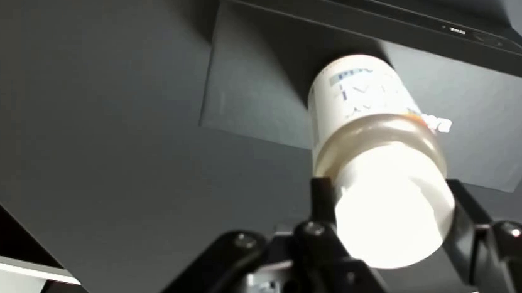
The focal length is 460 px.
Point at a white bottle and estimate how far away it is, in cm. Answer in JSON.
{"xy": [376, 152], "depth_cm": 15.7}
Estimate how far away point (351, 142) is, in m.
0.168
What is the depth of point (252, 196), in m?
0.427
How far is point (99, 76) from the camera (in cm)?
34.8
